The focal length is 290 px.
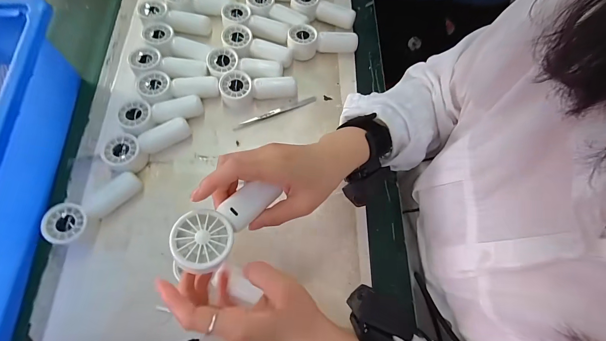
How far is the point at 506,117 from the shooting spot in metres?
0.241

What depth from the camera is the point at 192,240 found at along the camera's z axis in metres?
0.223

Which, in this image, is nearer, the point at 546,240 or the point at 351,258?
the point at 546,240

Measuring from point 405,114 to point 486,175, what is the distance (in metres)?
0.107

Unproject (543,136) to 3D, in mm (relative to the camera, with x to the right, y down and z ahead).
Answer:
(177, -25, 212)

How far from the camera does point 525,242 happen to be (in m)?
0.215

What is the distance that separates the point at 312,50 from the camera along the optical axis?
1.501ft

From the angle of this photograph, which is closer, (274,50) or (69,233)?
(69,233)

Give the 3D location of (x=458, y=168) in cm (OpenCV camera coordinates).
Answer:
(15.1, -0.2, 28.1)

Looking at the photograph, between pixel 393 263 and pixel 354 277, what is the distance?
0.056 meters

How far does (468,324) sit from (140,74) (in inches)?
19.56

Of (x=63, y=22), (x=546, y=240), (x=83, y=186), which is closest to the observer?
(x=546, y=240)

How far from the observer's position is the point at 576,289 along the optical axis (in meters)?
0.173

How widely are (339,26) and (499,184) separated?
1.230 feet

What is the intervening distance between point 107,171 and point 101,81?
0.562 ft

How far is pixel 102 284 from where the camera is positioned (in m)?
0.345

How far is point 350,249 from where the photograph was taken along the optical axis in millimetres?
375

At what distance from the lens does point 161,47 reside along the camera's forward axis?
434mm

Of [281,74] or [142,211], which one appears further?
[281,74]

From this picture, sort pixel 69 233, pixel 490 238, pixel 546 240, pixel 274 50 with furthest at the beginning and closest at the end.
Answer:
1. pixel 274 50
2. pixel 69 233
3. pixel 490 238
4. pixel 546 240

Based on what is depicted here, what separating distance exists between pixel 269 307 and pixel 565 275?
205 mm

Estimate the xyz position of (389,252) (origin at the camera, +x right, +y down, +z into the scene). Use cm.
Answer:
(11.2, 10.7, 37.3)

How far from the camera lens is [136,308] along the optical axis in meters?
0.340
